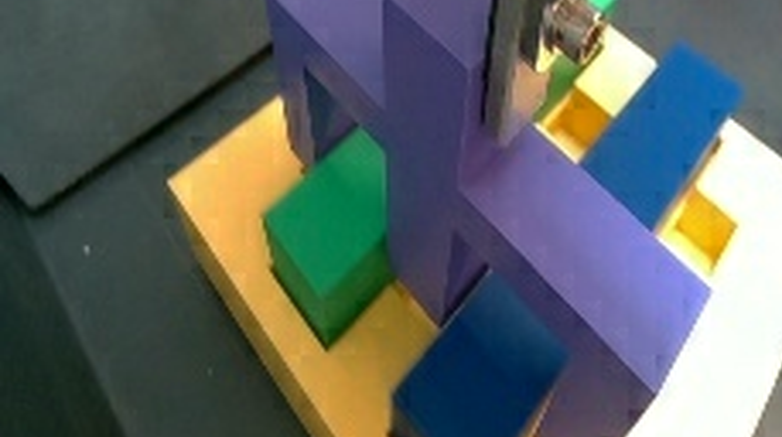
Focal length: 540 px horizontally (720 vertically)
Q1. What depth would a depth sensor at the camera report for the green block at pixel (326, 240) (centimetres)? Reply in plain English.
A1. The green block at pixel (326, 240) appears at a camera distance of 19.7 centimeters.

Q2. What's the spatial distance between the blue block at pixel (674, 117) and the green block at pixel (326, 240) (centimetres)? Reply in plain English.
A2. Measured in 3D, the distance from the blue block at pixel (674, 117) to the green block at pixel (326, 240) is 15.9 centimeters.

